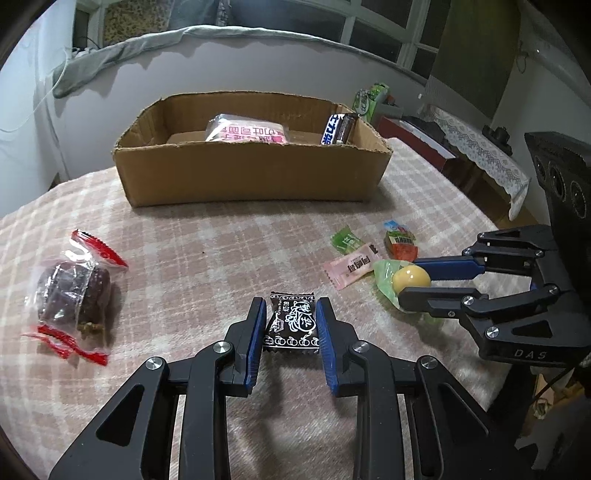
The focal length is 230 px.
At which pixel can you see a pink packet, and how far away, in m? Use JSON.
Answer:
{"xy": [248, 129], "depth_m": 0.216}

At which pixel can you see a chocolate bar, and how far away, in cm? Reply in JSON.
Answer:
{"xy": [338, 129], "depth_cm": 24.7}

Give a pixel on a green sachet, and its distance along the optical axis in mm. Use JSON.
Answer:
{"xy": [345, 240], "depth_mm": 188}

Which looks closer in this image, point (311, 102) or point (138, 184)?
point (138, 184)

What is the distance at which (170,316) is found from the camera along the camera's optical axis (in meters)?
0.126

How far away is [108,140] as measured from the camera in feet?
1.483

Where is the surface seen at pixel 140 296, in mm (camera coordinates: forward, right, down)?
(130, -104, 35)

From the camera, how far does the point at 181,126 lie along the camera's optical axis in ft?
0.867

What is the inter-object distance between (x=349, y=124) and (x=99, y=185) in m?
0.314

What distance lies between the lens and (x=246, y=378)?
6.8cm

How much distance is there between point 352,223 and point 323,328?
135 mm

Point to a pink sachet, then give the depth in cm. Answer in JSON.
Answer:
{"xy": [351, 268], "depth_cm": 17.0}

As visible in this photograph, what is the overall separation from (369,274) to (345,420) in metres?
0.111

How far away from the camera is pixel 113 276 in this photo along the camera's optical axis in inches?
5.23

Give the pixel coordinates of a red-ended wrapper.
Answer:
[74, 295]

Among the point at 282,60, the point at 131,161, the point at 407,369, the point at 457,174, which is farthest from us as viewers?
the point at 457,174

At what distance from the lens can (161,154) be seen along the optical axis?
0.464 ft

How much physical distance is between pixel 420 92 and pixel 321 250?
121.7 cm

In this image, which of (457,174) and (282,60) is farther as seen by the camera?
(457,174)

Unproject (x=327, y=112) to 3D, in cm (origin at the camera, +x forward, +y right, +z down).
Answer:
(29.5, 5.5, -20.0)

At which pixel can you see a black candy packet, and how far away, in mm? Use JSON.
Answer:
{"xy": [293, 325], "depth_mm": 117}

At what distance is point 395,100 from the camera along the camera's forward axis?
0.835 m

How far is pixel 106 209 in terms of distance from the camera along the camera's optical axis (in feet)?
0.559
